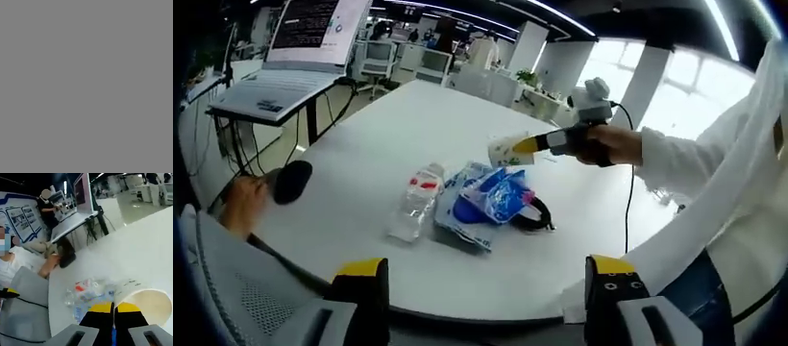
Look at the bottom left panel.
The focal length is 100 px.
### How far from the spot at (x=121, y=229) is the bottle at (x=80, y=289), in inches? Digits only.
16.8

### How far from the spot at (x=111, y=251) is the spot at (x=66, y=188), in inches? Digits only.
176.9

### How far from the spot at (x=139, y=211) is the spot at (x=148, y=240), in inches? Digits only.
120.6

### How far from the spot at (x=79, y=229) is the spot at (x=117, y=304), in inches? Digits only.
75.8

### Camera distance of the bottle at (x=80, y=289), in inches? Digits only.
10.4

### which of the spot at (x=139, y=211) and the spot at (x=121, y=229) does the camera see from farther away
spot at (x=139, y=211)

